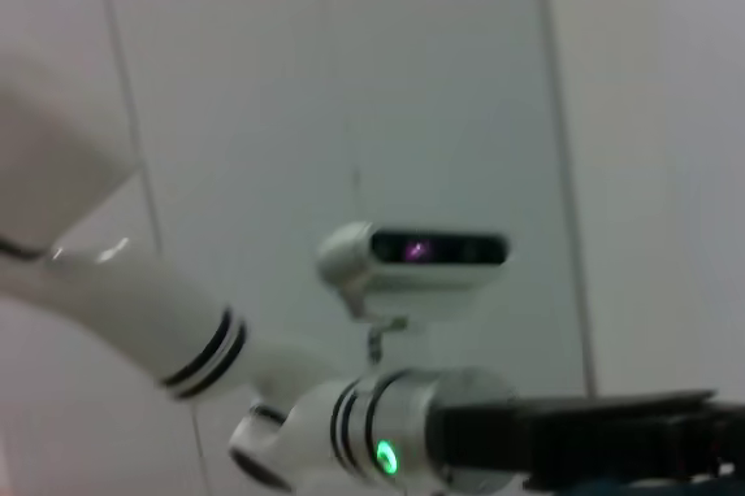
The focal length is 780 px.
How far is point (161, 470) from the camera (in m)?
1.522
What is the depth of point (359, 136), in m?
1.436
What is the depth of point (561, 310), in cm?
147.6
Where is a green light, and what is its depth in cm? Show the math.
Position in the image: (386, 455)
Edge pixels: (381, 441), (392, 474)
Size in the image = sqrt((392 - 381)^2 + (474 - 441)^2) = 35 px
Actual size: about 1.6 cm
Depth = focal length * actual size / size in the image = 780 * 1.6 / 35 = 35.7 cm
